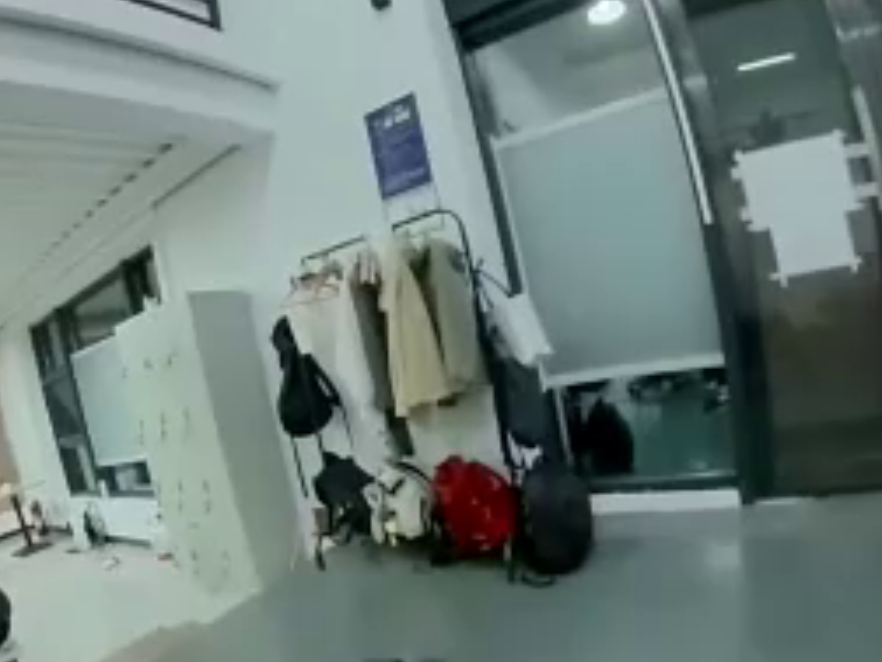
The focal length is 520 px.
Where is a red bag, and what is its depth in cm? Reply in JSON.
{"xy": [470, 495], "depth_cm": 212.3}
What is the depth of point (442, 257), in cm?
205.8
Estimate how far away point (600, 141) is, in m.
2.233
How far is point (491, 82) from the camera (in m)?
2.443
